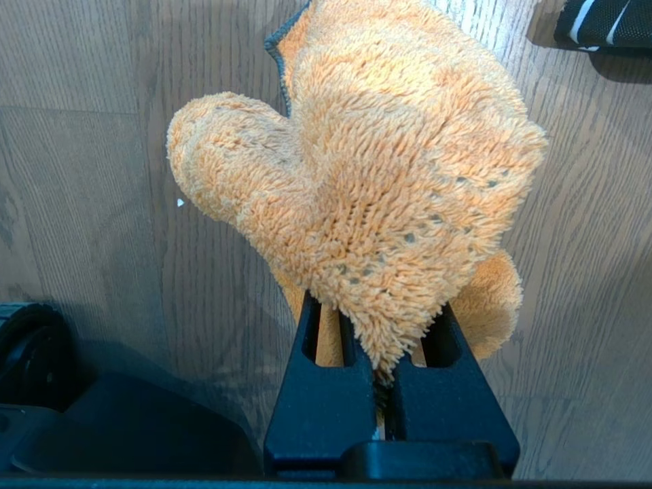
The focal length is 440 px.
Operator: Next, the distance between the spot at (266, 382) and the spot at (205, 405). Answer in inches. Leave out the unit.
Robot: 3.3
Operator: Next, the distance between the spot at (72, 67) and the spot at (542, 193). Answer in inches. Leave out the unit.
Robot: 17.0
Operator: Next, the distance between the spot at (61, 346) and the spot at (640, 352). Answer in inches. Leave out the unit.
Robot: 24.8
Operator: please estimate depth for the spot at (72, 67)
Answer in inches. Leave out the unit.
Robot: 14.8
